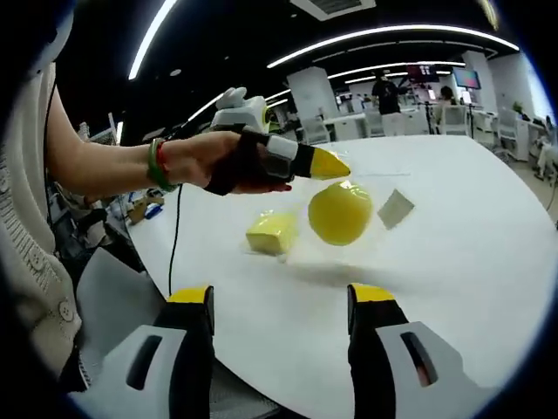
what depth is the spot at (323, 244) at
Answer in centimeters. 32 cm
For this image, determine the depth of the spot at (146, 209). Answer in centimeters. 104 cm
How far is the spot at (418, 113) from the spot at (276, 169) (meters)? 3.25 m
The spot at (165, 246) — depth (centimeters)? 52 cm
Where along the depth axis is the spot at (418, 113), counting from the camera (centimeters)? 206 cm
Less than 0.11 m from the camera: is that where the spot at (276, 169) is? nope
